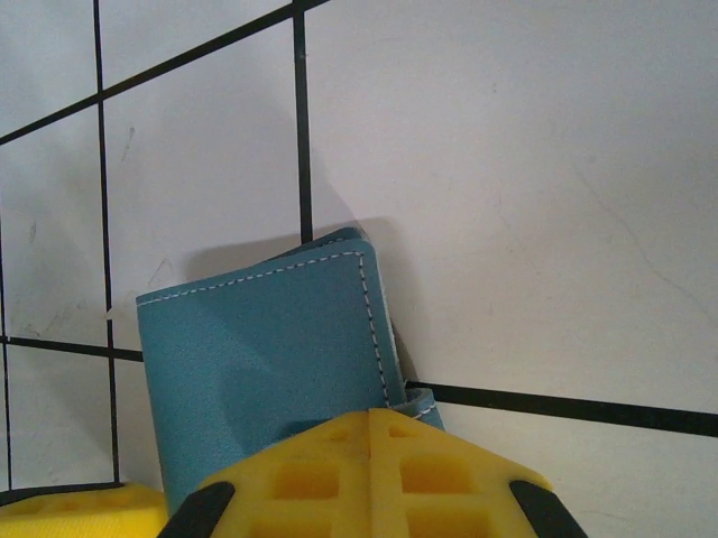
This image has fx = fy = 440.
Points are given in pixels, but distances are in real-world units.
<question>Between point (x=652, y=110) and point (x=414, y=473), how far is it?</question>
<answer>Close to 7.5 cm.</answer>
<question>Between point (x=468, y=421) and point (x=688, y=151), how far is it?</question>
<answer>Close to 6.6 cm.</answer>
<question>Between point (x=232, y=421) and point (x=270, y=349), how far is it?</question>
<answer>Close to 2.3 cm.</answer>
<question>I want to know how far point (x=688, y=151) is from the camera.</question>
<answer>Looks like 7.4 cm.</answer>
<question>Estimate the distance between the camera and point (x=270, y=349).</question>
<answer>Its depth is about 10.5 cm.</answer>
